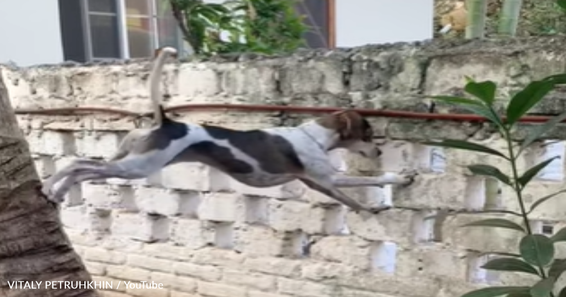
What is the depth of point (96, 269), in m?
2.439
